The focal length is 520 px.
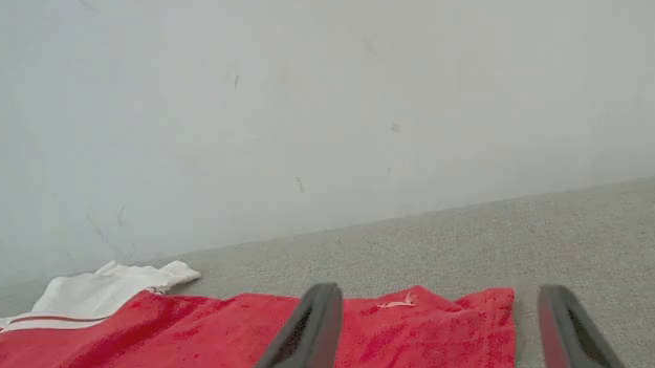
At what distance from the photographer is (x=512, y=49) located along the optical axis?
518 millimetres

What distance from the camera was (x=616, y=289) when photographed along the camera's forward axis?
0.280 m

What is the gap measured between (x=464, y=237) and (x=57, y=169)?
0.507 m

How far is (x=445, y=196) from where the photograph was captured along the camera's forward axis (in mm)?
604

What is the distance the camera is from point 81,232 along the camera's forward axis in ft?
2.352

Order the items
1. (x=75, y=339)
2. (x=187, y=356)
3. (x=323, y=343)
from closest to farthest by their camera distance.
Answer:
(x=323, y=343), (x=187, y=356), (x=75, y=339)

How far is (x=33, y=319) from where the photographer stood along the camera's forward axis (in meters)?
0.427

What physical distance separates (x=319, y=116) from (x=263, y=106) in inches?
2.35

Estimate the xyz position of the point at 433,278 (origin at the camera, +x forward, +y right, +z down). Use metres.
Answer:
(0.344, 0.071, 0.064)

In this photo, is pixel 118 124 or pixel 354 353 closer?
pixel 354 353

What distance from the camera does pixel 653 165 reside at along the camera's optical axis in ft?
1.771

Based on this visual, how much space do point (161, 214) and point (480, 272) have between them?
45.8 cm

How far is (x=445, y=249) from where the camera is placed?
378 mm

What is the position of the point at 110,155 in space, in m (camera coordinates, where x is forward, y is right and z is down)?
(0.659, -0.241, -0.029)

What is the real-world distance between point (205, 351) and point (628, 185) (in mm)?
353

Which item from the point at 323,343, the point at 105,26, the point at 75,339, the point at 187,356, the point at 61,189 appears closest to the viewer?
the point at 323,343

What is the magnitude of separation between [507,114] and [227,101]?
0.302 metres

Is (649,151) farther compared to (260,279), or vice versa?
(649,151)

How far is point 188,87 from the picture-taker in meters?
0.603

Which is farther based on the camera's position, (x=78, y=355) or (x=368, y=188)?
(x=368, y=188)

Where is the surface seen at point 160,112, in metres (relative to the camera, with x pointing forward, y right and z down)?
(0.623, -0.176, -0.075)

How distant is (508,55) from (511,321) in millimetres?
339

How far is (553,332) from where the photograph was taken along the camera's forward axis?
0.286 ft
